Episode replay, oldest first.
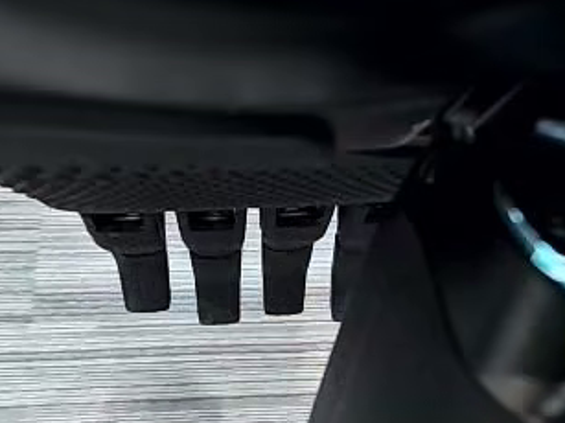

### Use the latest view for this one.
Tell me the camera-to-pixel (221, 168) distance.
Approx. 0.07 metres

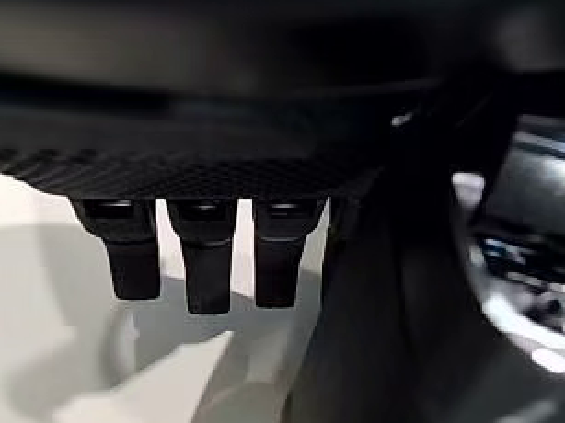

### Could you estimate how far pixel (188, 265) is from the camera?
Approx. 0.15 metres

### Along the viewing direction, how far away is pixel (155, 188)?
Approx. 0.09 metres

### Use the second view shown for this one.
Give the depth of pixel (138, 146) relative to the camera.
Approx. 0.07 metres

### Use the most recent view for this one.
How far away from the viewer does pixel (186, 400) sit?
Approx. 0.21 metres

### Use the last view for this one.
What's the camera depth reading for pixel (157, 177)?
Approx. 0.09 metres

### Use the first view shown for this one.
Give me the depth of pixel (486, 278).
Approx. 0.06 metres

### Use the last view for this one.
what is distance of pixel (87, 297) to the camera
Approx. 0.21 metres

